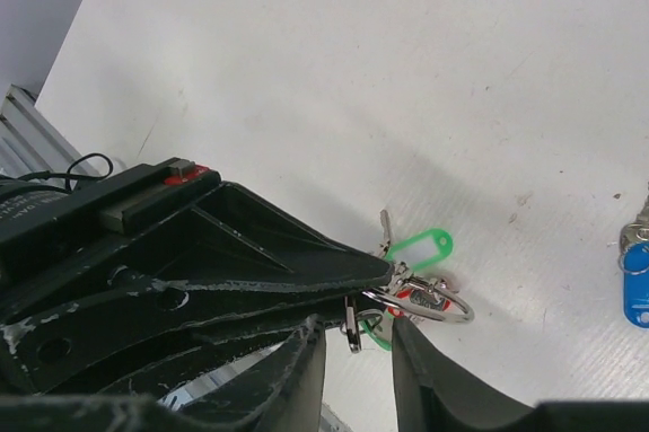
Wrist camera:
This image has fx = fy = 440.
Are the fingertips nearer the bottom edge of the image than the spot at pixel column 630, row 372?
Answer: no
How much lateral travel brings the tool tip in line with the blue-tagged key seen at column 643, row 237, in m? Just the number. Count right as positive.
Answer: 0.164
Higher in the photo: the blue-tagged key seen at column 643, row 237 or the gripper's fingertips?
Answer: the blue-tagged key seen at column 643, row 237
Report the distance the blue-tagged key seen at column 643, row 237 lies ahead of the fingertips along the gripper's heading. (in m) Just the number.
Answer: 0.095
